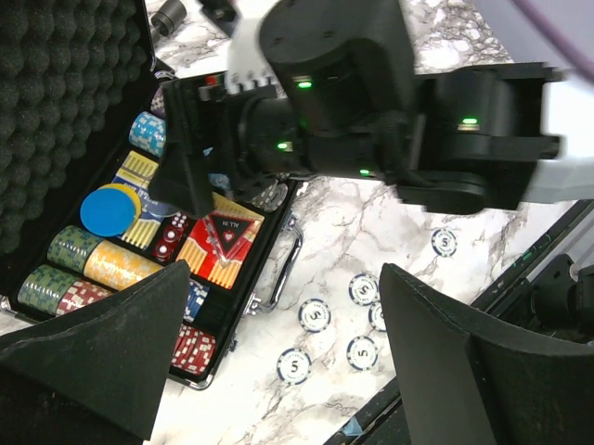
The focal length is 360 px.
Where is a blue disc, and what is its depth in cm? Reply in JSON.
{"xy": [108, 210], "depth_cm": 36.2}
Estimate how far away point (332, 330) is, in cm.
44.1
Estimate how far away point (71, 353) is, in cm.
7.3
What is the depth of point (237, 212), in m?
0.406
